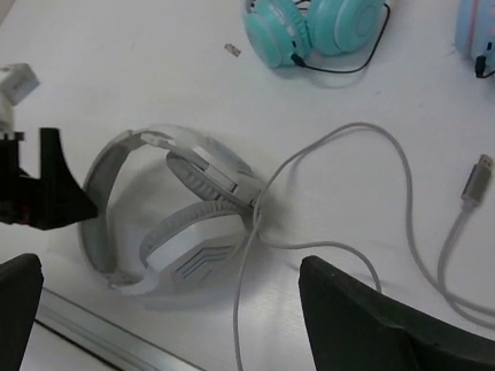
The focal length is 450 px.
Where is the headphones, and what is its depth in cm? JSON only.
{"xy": [194, 242], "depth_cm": 40.8}
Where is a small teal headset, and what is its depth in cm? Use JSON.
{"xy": [340, 22], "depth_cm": 47.0}
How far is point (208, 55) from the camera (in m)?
0.618
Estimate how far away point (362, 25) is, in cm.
48.0
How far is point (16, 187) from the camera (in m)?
0.431
